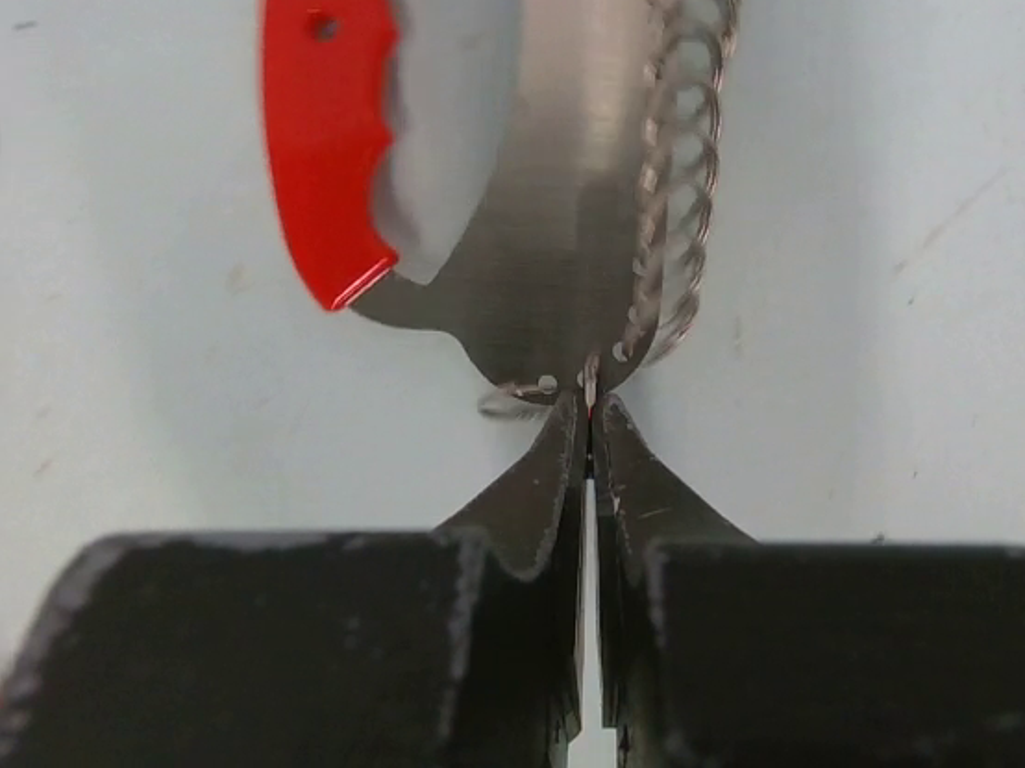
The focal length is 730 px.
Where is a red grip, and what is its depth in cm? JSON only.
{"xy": [326, 19], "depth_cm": 15.6}
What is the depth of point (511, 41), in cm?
16.0
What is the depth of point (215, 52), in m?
0.167
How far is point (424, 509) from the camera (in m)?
0.183
